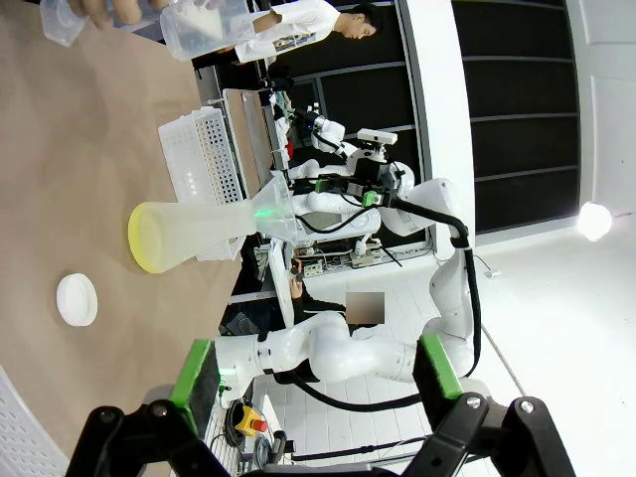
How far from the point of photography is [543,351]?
2.937 meters

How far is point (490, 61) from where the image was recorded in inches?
154.37

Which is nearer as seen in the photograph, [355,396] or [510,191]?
[355,396]

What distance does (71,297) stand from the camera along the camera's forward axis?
29.2cm

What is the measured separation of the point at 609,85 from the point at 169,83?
18.154 feet

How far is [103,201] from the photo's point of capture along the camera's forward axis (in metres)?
0.388

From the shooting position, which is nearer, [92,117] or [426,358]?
[426,358]

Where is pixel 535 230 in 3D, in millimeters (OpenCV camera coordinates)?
(3390, -224, 4875)

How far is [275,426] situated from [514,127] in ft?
15.803

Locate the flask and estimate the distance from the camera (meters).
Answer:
[199, 233], 0.447 meters

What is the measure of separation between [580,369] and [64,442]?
12.210 feet

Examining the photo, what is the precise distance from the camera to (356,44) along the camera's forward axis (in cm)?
400.6

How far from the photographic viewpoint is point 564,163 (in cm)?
454.7

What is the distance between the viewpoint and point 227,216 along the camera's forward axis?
1.480 ft

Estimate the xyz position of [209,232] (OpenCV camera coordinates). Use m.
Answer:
(-0.138, -0.016, 0.448)

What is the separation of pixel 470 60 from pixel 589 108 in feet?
7.011

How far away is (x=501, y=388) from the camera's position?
2.729 metres

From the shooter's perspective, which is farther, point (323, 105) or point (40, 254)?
point (323, 105)
